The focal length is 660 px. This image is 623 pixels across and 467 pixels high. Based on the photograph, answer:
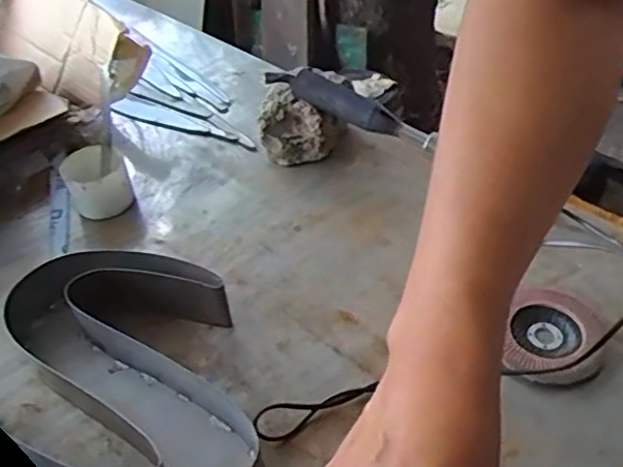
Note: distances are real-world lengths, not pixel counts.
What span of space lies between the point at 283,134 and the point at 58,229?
0.26m

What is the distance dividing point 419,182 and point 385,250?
0.10 m

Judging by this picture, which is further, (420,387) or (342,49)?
(342,49)

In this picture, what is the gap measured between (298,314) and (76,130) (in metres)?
0.40

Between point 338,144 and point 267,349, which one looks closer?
point 267,349

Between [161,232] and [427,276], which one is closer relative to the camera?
[427,276]

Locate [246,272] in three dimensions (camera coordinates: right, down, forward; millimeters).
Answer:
(-62, 37, 628)

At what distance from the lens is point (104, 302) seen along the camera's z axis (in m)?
0.57

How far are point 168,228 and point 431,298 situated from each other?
40.7 cm

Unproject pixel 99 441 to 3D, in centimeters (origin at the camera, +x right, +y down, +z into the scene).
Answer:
(-16.3, 16.1, 50.6)

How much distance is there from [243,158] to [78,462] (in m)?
0.39

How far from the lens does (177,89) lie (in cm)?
87.9

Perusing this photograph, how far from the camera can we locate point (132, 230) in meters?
0.68

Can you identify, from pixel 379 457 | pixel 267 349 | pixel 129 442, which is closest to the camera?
pixel 379 457

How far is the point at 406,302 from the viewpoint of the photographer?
13.63 inches

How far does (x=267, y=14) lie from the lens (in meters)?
1.73

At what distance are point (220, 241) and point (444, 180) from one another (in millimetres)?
352

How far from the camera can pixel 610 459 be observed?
1.541 ft

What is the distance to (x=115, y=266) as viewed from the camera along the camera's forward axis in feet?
1.89

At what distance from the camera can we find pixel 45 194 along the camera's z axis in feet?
2.42

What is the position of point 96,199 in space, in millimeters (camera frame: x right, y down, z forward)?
(-224, -35, 685)

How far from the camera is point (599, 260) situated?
0.62m

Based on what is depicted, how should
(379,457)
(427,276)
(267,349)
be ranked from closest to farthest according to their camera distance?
(379,457)
(427,276)
(267,349)
